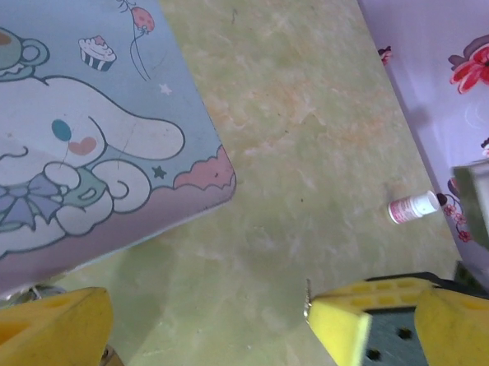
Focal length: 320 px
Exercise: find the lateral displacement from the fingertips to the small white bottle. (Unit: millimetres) right: 179 mm
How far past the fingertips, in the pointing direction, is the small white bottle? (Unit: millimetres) approx. 255 mm
